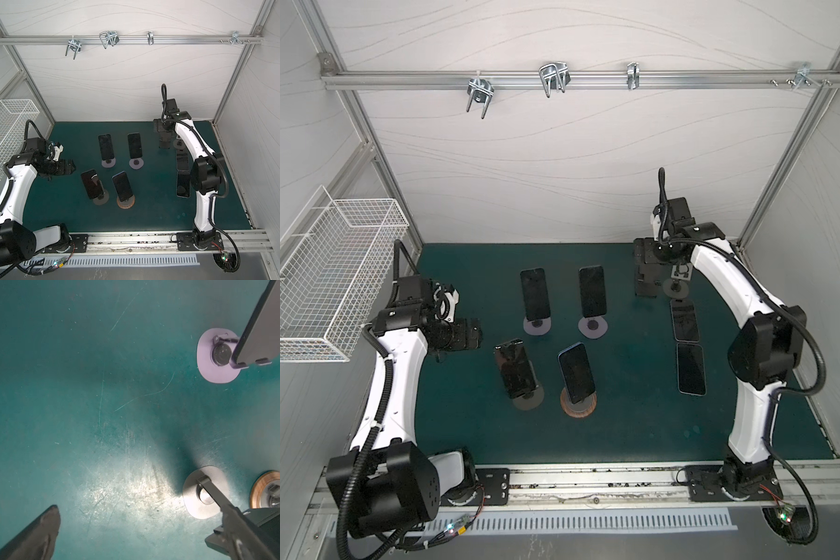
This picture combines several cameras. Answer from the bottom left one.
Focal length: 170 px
Are my finger tips less than 40 cm off from the grey-based stand @ [205, 492]? Write 1 for yes and 0 for no.
Answer:
1
